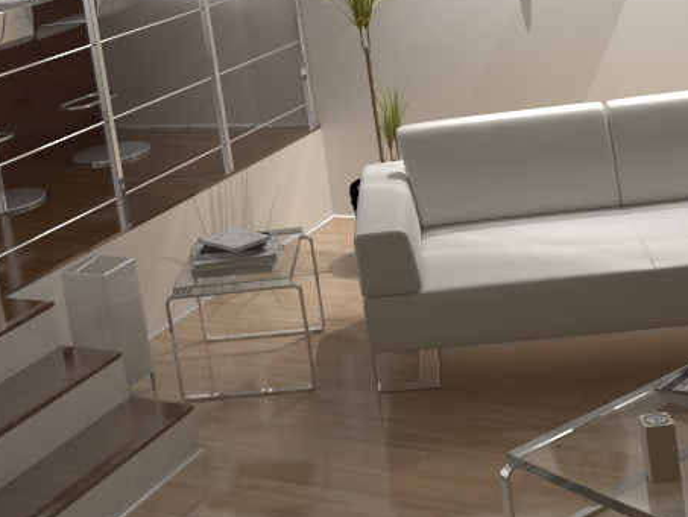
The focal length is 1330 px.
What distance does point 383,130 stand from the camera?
18.5 ft

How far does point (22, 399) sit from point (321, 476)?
0.91 metres

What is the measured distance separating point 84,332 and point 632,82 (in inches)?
98.8

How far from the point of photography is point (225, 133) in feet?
18.7

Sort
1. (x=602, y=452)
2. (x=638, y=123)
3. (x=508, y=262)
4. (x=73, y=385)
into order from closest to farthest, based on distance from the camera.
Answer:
(x=602, y=452) → (x=73, y=385) → (x=508, y=262) → (x=638, y=123)

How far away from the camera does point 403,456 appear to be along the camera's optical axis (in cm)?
410

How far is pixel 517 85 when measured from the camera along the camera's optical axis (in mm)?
5858

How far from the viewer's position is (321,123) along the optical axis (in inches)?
251

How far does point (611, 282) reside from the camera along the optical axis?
4229 millimetres

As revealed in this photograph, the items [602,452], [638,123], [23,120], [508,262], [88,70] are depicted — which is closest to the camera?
[602,452]

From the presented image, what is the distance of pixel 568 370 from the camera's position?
4.54 meters

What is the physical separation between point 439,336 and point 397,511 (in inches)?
27.0

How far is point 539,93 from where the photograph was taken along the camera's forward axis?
5823 millimetres

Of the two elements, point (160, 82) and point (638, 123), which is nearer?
point (638, 123)

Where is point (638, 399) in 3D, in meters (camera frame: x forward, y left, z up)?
(3.69, -0.75, -0.35)

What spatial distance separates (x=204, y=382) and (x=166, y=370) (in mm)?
214

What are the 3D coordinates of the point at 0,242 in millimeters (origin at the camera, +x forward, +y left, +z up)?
(5143, 1330, 51)

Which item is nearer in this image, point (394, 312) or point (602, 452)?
point (602, 452)

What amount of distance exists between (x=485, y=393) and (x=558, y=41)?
189 cm

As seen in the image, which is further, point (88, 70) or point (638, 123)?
point (88, 70)

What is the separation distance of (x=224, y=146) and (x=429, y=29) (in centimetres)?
107

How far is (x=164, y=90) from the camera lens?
266 inches

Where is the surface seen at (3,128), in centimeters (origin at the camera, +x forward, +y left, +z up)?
(628, 163, 60)
